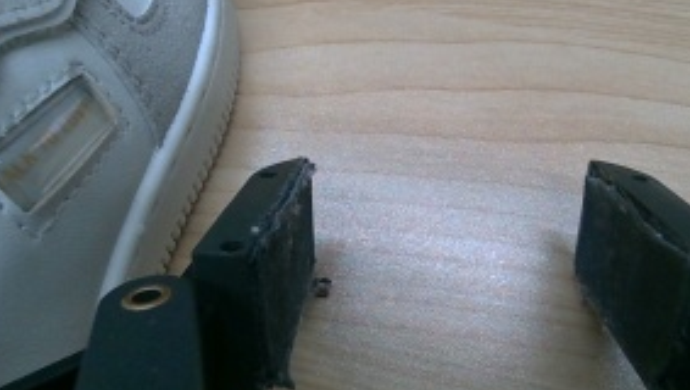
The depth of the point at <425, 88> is 0.13 metres.
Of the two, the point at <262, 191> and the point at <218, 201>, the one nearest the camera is the point at <262, 191>.
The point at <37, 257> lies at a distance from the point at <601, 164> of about 0.09 metres.
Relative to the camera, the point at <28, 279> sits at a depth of 0.07 metres.
